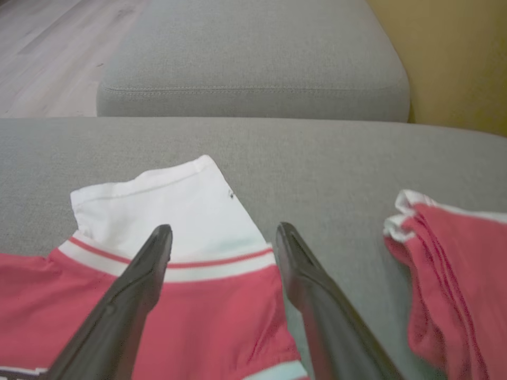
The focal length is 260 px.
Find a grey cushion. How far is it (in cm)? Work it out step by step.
Location: (253, 58)
Endpoints: (113, 55), (399, 61)
Apparent size = √((399 - 113)² + (61 - 55)²) = 286 px
Actual size ≈ 50.2 cm
Distance from the camera = focal length × actual size / apparent size = 260 × 50.2 / 286 = 45.6 cm
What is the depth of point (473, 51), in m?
0.333
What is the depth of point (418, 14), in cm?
43.9
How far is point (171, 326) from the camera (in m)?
0.161
